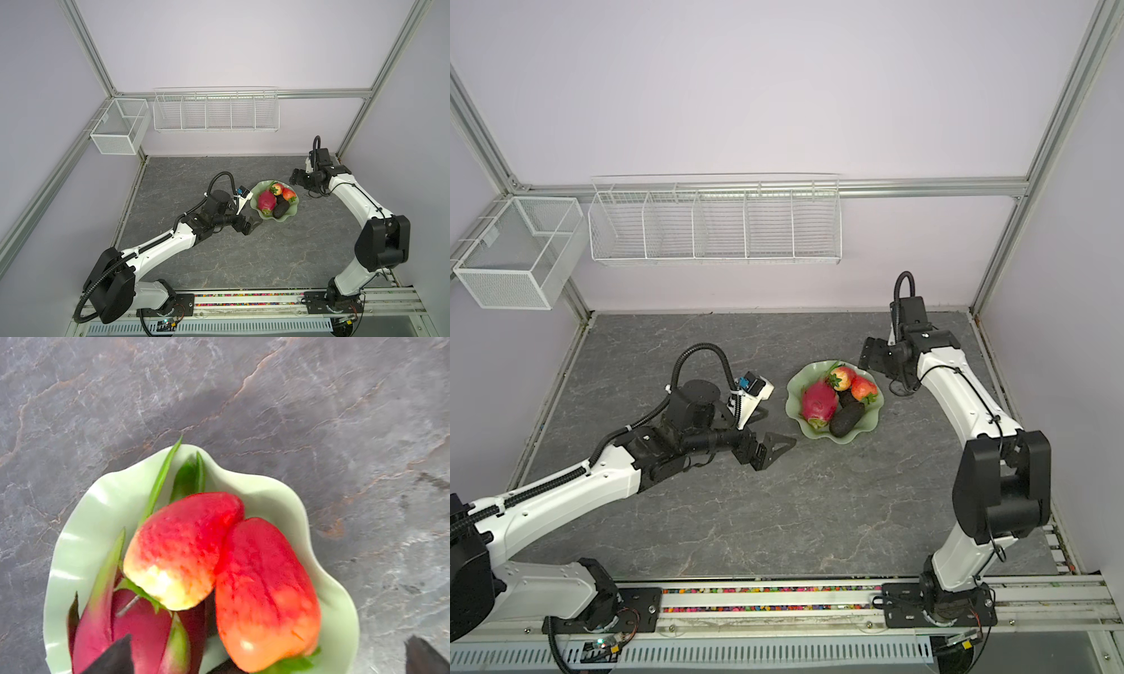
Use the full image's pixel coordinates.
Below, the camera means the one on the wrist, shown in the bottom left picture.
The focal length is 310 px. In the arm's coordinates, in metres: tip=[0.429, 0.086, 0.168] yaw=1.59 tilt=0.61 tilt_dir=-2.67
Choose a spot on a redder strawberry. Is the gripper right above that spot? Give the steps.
Redder strawberry: at (265, 591)
Spot straight below the gripper: (304, 591)
Offset right in the image ≈ -0.019 m
Offset up in the image ≈ 0.000 m
Image right, in the arm's axes = (cos(yaw), sin(yaw)) = (cos(1.59), sin(1.59)) = (-0.019, 1.000)
Image up, in the arm's axes = (-sin(yaw), cos(yaw)) = (-1.000, -0.019)
Move = offset right · image right + offset up · image up = -0.019 · (-0.019, 1.000) + 0.000 · (-1.000, -0.019) = (0.000, -0.019) m
Target = tip + move = (0.429, 0.086) + (0.000, -0.019) = (0.429, 0.067) m
Distance to move = √(0.000² + (-0.019)²) = 0.019 m
Lined up (within 0.02 m)? 0.019 < 0.02, so yes
